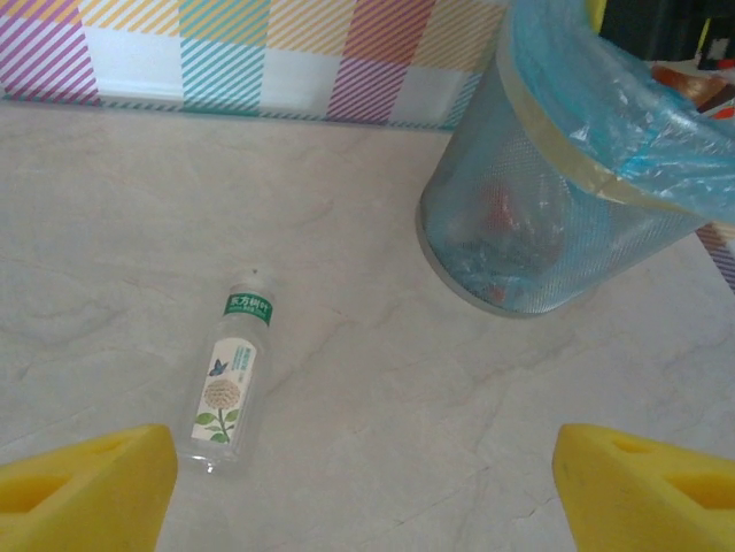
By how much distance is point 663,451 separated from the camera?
0.247ft

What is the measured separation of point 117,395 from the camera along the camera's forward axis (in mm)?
355

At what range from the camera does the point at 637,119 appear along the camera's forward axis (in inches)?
10.34

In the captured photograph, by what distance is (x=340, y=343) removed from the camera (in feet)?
1.415

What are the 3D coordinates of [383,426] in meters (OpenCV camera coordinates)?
(0.020, 0.133, 0.404)

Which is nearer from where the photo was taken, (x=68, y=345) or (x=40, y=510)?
(x=40, y=510)

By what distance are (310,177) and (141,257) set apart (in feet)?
0.666

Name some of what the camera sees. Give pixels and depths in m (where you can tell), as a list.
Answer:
- clear bottle [230,385]
- upright grey bin [505,265]: 0.436 m

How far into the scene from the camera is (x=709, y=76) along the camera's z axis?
25.0cm

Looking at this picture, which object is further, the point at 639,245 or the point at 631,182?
the point at 639,245

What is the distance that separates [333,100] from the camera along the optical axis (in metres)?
0.571

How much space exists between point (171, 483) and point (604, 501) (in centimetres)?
8.1

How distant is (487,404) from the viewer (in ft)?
1.456

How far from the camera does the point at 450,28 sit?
0.516 metres

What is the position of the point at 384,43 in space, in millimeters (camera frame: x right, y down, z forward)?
(27, -269, 516)

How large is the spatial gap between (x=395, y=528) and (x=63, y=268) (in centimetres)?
35.9

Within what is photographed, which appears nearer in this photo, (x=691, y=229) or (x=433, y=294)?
(x=691, y=229)

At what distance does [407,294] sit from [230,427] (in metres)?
0.235
